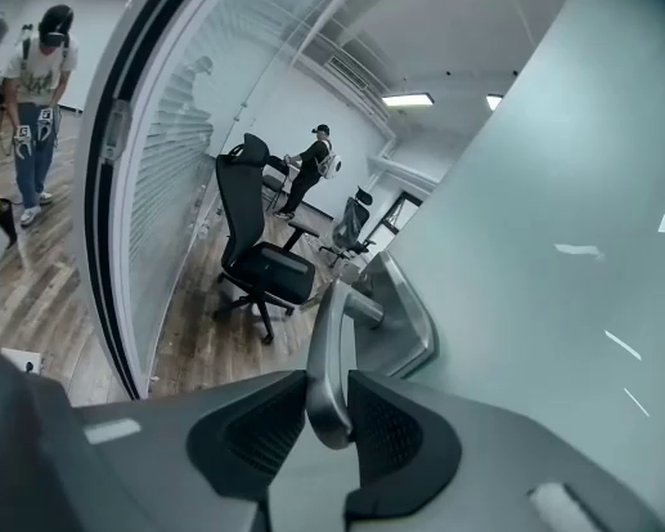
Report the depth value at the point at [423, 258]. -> I'd say 165 mm.
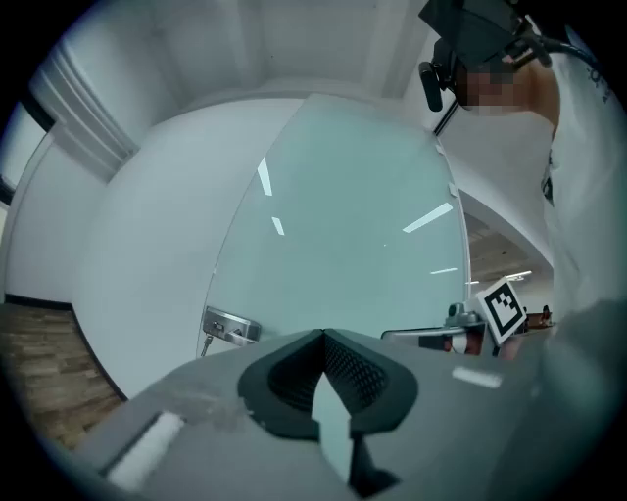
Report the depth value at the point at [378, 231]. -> I'd say 462 mm.
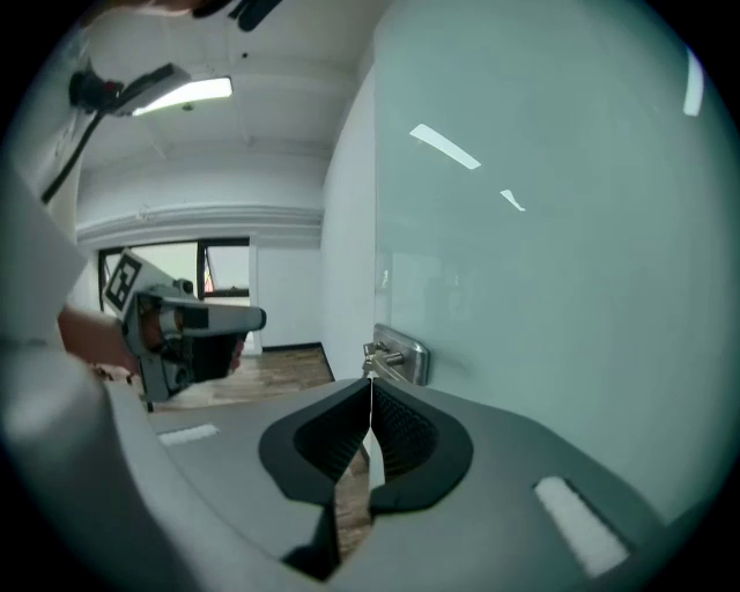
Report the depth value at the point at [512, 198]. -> I'd say 137 mm.
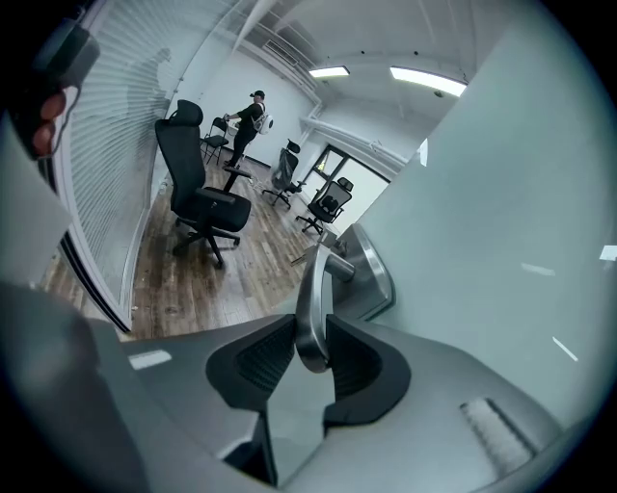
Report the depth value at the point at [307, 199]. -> I'd say 3548 mm.
